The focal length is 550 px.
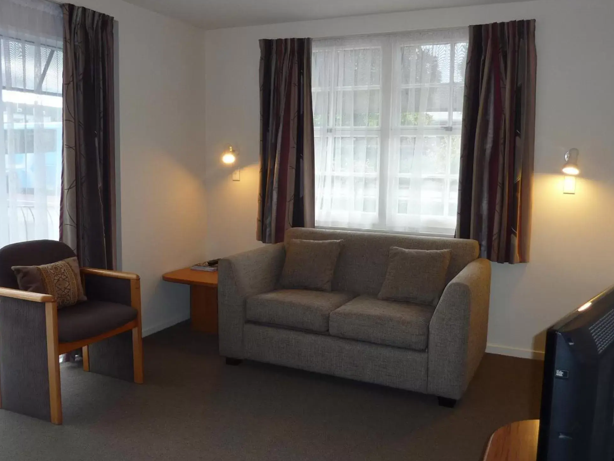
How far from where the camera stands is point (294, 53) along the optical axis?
14.8 feet

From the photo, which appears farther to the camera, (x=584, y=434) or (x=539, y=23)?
(x=539, y=23)

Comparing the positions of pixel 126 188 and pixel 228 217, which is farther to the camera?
pixel 228 217

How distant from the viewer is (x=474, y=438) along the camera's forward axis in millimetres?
2915

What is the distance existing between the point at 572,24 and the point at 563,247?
1.55m

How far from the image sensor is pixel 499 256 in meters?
4.01

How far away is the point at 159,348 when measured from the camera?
4.21 metres

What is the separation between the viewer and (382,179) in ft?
14.5

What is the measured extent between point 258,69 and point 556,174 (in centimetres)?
255

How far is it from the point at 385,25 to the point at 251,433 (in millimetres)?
3114

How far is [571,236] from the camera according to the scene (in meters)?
3.94

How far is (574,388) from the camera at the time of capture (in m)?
1.09

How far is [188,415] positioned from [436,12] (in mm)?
3284

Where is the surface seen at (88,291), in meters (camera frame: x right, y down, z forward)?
(-1.44, 0.40, 3.66)

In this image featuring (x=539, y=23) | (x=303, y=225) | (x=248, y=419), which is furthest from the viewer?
(x=303, y=225)

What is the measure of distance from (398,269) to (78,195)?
223 cm

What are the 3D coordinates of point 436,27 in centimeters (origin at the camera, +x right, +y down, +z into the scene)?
(97, -152, 412)

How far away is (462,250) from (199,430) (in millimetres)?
2105

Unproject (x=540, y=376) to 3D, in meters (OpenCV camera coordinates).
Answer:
(1.60, 1.00, 3.80)

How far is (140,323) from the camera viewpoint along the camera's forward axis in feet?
11.5

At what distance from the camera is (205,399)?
3319 mm

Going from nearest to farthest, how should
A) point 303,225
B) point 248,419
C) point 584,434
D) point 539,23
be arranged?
point 584,434 < point 248,419 < point 539,23 < point 303,225

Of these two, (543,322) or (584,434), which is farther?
(543,322)
